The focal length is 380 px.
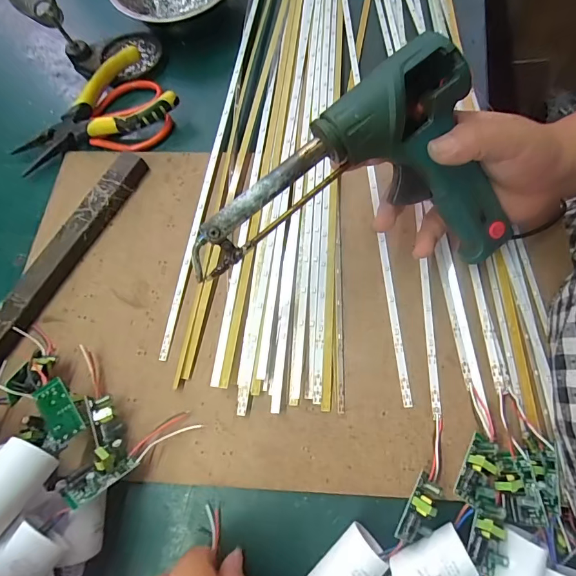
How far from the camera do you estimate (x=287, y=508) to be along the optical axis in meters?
0.26

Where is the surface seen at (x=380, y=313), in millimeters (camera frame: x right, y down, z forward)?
(71, 18, 281)

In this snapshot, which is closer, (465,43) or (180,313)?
(180,313)

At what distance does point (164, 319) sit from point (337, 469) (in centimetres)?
16.6

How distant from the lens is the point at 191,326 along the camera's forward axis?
293mm

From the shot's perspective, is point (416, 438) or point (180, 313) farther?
point (180, 313)

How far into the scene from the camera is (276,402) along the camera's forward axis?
26.6 cm

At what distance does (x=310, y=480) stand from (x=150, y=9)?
46.9 centimetres

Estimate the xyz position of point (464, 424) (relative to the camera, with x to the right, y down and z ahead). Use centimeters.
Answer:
(12.0, 9.1, 24.8)

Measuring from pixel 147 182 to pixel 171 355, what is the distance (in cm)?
15.7

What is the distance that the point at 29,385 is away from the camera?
0.27 meters

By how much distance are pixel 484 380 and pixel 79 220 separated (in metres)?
0.33

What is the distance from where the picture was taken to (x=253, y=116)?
1.154 feet

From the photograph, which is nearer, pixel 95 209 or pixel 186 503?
pixel 186 503

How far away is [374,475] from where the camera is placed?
249mm

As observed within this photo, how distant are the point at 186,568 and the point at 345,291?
187mm

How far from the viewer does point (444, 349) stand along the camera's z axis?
265 millimetres

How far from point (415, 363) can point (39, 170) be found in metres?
0.37

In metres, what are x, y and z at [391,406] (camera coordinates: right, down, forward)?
(0.073, 0.081, 0.260)

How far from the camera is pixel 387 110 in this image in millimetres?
193

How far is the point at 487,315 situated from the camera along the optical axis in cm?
26.0

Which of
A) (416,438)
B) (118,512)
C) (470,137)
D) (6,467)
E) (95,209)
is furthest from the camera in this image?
(95,209)

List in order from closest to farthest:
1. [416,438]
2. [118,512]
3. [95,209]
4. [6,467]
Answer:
[6,467]
[416,438]
[118,512]
[95,209]
